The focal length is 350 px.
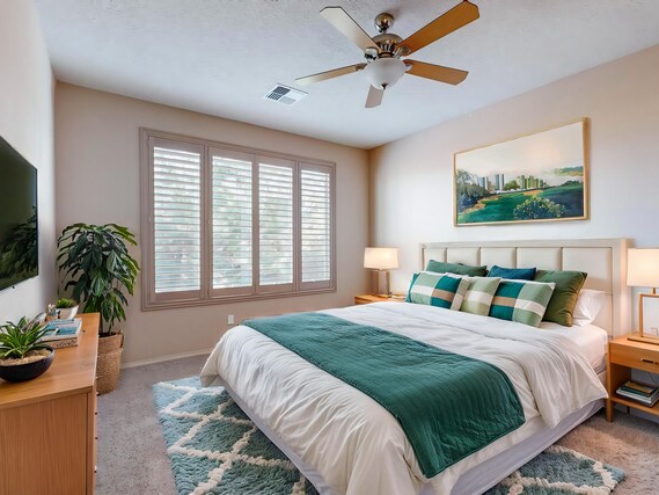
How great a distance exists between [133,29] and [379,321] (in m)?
2.80

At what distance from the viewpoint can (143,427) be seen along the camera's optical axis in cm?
244

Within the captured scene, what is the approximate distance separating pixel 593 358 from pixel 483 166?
82.7 inches

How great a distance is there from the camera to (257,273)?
4410 mm

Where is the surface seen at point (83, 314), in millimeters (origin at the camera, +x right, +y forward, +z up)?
(-2009, 2825, -549)

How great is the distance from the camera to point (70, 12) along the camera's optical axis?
88.6 inches

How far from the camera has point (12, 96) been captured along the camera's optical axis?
1.78 meters

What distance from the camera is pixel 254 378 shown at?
7.12 ft

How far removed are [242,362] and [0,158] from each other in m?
1.68

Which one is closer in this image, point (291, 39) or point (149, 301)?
point (291, 39)

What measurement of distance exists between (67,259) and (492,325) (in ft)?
11.9

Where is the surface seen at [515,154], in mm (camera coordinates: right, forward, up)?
(1846, 3546, 919)

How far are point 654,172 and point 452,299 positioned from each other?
69.8 inches

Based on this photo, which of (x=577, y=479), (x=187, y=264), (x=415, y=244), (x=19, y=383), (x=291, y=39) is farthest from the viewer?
(x=415, y=244)

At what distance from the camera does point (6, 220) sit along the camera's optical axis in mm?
1562

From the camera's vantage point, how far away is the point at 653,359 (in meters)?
2.37

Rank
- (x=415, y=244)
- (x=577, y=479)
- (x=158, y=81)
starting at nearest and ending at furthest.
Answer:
(x=577, y=479) < (x=158, y=81) < (x=415, y=244)

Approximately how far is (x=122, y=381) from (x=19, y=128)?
2.30 meters

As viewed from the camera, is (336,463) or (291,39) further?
(291,39)

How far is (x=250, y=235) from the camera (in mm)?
4337

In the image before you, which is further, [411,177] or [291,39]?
[411,177]

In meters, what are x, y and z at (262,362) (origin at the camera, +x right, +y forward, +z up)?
(-0.42, 2.16, -0.71)

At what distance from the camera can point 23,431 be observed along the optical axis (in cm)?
120
